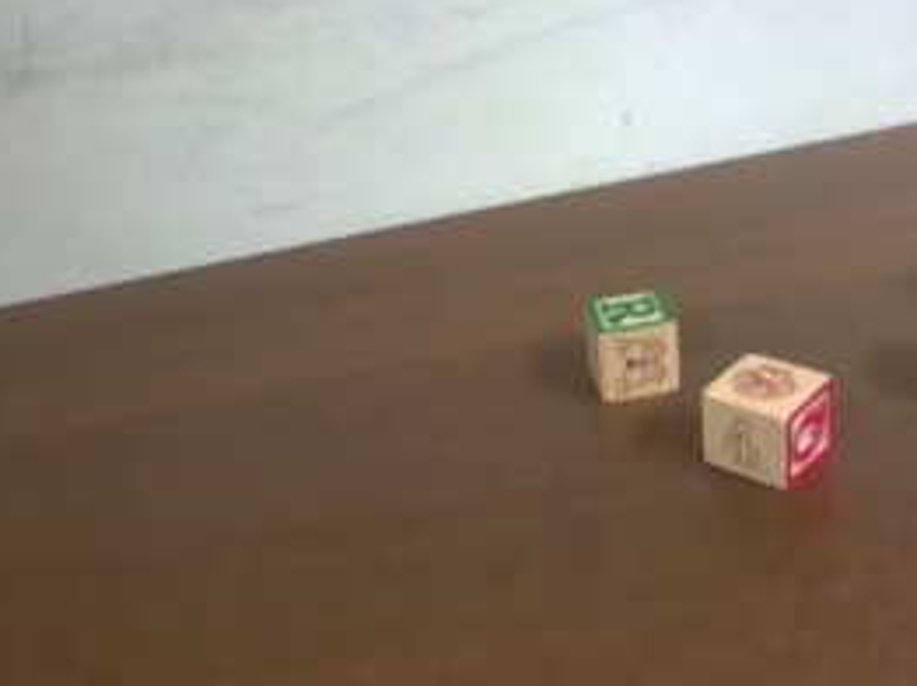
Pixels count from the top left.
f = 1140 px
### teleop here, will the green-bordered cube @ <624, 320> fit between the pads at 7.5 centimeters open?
yes

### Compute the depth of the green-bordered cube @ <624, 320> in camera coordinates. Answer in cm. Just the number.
42.6

